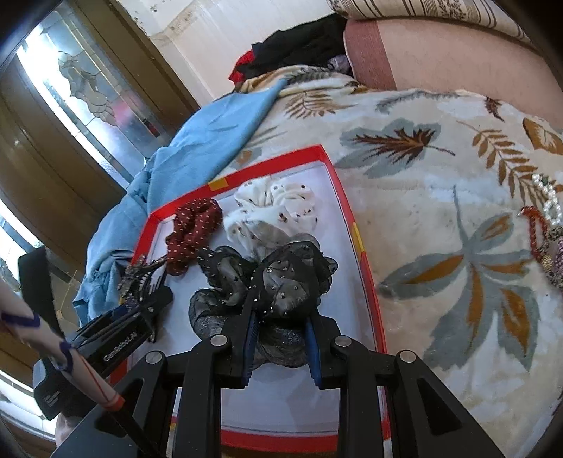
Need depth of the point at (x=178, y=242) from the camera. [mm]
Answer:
207 mm
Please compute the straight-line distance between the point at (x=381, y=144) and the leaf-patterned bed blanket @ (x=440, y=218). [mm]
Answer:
131 mm
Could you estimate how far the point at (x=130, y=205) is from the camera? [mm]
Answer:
335 mm
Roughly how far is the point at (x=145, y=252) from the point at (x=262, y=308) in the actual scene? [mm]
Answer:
248 mm
